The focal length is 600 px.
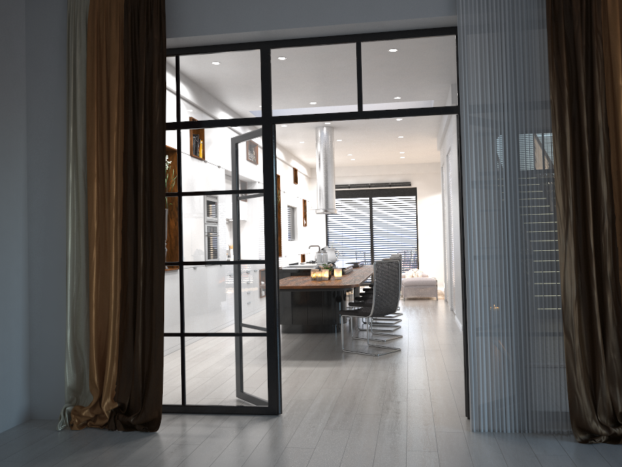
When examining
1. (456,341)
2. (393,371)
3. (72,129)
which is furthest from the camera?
(456,341)

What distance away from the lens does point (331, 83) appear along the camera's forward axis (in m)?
4.31

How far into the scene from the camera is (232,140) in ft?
14.5

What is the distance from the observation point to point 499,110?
12.7ft

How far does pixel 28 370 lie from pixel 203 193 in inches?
70.8

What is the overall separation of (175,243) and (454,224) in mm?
5670

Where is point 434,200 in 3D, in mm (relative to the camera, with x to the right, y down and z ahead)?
(3375, -896, 16493)

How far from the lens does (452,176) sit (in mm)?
9170

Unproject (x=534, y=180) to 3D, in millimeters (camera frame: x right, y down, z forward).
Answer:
(1418, -337, 3817)

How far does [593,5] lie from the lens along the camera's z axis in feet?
12.2

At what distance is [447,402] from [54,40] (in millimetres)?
3962

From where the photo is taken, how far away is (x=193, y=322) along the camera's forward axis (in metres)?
4.46

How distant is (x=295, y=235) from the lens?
1508 cm

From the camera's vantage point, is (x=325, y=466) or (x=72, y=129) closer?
(x=325, y=466)

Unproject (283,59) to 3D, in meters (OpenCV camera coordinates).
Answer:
(-0.20, -1.26, 4.37)

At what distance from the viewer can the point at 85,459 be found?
3.53m

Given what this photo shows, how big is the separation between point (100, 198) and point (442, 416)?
2842 mm

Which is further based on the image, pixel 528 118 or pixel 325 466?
pixel 528 118

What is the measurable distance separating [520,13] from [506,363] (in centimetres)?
224

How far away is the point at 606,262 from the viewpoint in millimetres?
3671

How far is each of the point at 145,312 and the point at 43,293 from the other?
0.87 meters

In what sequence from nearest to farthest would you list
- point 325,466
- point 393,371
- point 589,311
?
point 325,466 → point 589,311 → point 393,371

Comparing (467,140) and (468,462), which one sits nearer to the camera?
(468,462)
